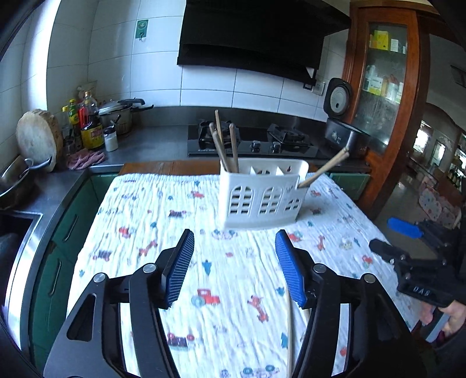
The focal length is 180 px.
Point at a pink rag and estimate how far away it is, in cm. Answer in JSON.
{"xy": [83, 159], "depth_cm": 52.4}
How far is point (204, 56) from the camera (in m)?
0.795
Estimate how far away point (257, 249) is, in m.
0.346
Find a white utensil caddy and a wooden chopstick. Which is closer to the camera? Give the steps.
White utensil caddy: pixel (262, 196), depth ≈ 34.3 cm
Wooden chopstick: pixel (343, 154), depth ≈ 25.7 cm
Comparison: 25.7 < 34.3
Answer: wooden chopstick
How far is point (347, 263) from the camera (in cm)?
32.3
